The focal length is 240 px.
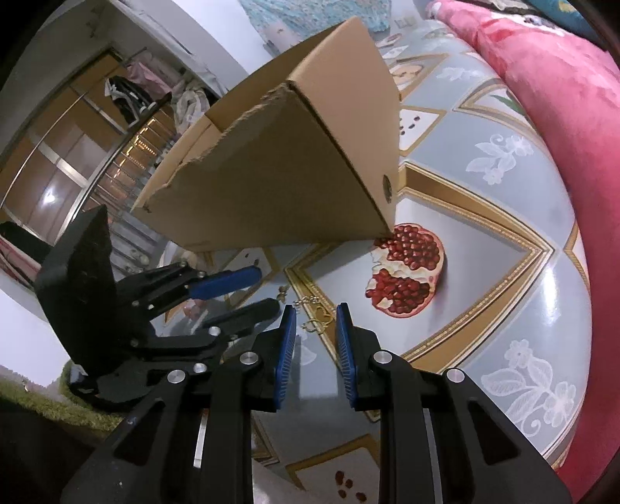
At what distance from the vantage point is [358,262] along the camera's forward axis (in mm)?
140

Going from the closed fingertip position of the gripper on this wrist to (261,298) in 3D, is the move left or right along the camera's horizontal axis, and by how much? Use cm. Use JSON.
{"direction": "left", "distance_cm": 4.2}

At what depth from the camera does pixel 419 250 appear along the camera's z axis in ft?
0.395

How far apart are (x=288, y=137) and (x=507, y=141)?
13.7cm

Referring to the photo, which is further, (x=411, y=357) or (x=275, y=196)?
(x=275, y=196)

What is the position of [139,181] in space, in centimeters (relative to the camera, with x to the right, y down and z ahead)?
(-167.7, -72.4, 172.0)

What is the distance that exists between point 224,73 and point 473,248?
1.830 meters

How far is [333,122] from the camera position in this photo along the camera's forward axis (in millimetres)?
80

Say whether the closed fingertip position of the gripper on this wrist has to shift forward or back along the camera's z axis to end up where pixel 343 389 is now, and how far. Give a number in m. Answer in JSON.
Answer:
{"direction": "back", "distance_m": 0.023}

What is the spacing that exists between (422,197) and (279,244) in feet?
0.370

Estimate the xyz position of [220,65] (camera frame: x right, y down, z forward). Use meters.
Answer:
(-0.654, -1.306, 1.133)

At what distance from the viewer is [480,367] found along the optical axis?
0.075 m

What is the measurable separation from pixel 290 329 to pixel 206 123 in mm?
340

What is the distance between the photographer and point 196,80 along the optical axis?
1.290 m

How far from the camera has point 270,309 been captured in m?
0.141

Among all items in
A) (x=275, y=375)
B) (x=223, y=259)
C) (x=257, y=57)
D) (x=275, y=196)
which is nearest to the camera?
(x=275, y=375)

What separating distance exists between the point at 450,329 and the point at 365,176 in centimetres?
7.9

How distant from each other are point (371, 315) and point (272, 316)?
0.060 meters

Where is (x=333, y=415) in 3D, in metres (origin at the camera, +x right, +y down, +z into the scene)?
(0.008, 0.080, 0.101)

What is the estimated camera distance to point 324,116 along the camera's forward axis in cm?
7.5

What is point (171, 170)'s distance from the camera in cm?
25.1

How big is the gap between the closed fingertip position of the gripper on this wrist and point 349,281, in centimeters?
3.0

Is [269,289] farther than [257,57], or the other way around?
[257,57]

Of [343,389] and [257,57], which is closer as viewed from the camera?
[343,389]

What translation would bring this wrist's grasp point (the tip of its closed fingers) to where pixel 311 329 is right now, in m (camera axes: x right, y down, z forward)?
(-0.004, 0.005, 0.006)

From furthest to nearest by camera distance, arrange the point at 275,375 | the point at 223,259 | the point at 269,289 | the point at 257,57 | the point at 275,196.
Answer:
the point at 257,57 → the point at 223,259 → the point at 269,289 → the point at 275,196 → the point at 275,375

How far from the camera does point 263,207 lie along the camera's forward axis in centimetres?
13.9
